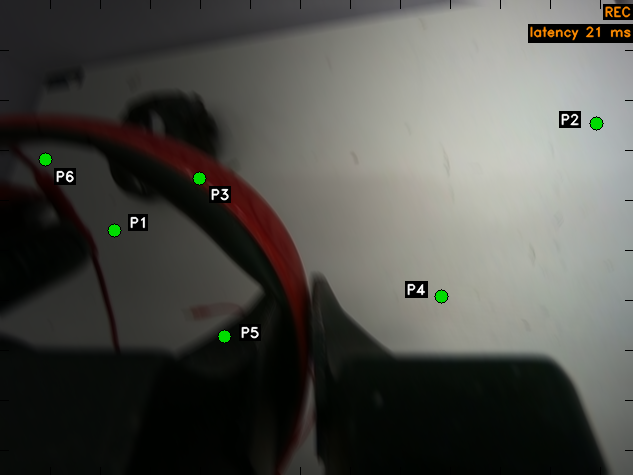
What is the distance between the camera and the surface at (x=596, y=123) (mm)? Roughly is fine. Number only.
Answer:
395
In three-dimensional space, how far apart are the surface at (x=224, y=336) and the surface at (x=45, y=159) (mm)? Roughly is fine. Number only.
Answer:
826
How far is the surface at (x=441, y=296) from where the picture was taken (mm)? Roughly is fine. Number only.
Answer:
402
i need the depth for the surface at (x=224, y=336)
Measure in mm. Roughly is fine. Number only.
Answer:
92
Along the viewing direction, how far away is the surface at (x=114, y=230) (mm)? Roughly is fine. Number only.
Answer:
607
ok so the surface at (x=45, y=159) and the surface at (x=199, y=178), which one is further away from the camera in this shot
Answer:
surface at (x=45, y=159)
